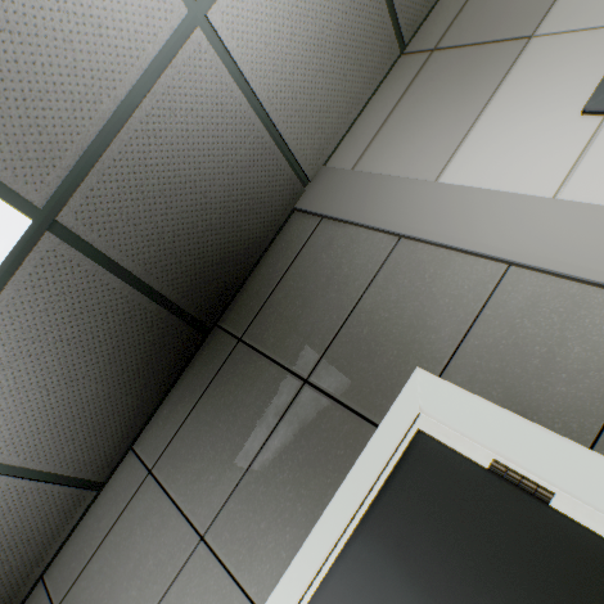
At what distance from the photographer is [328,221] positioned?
2.25 m

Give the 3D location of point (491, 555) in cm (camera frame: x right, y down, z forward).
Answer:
(56, 76, 120)

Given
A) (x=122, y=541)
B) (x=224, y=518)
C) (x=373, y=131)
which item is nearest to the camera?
(x=224, y=518)

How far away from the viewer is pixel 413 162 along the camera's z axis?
217 centimetres

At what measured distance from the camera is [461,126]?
2137 millimetres

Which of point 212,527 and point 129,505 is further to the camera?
point 129,505

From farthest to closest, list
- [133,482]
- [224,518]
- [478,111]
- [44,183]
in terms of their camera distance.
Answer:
[478,111] > [133,482] > [224,518] > [44,183]

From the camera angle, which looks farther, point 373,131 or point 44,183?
point 373,131

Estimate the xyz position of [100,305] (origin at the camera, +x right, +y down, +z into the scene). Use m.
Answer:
(-0.89, 0.02, 1.74)

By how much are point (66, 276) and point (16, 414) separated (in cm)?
63

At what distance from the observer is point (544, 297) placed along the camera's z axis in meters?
1.55

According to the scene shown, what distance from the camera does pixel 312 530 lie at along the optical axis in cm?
145

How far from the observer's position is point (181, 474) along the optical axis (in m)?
1.87

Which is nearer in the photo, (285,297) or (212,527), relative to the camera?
(212,527)

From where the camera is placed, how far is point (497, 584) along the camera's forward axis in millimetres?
1162

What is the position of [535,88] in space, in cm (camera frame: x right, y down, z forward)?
(103, -94, 205)

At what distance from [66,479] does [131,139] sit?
1.62 m

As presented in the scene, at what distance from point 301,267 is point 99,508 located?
65.2 inches

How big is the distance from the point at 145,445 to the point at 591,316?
6.63ft

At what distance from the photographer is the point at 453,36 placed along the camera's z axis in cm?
250

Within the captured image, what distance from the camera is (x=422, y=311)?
1.73m

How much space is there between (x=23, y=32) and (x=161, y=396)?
1583 millimetres

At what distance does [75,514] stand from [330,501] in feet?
4.68
